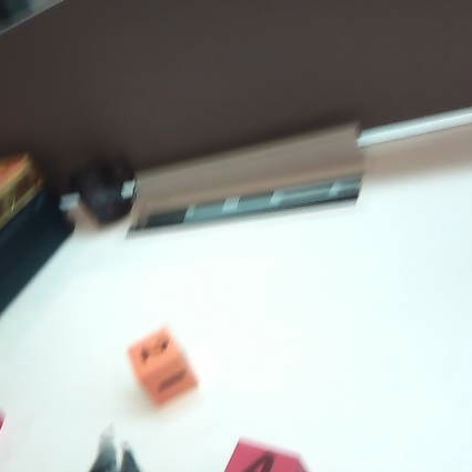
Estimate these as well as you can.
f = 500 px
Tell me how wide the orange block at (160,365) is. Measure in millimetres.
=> 50 mm.
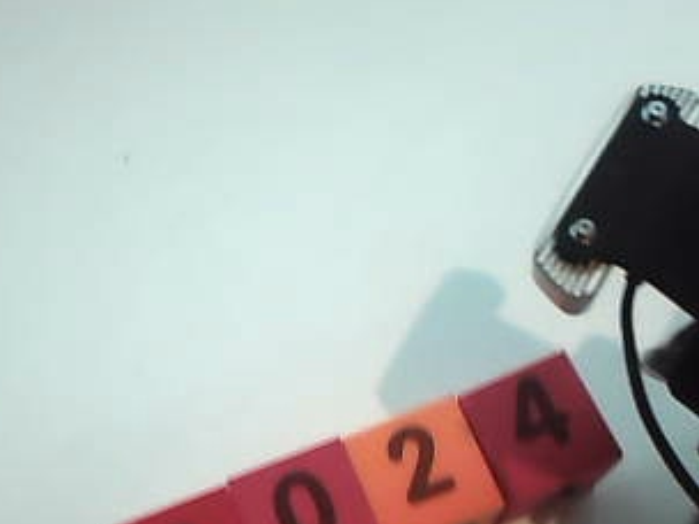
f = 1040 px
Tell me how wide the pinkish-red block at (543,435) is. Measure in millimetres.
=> 50 mm.
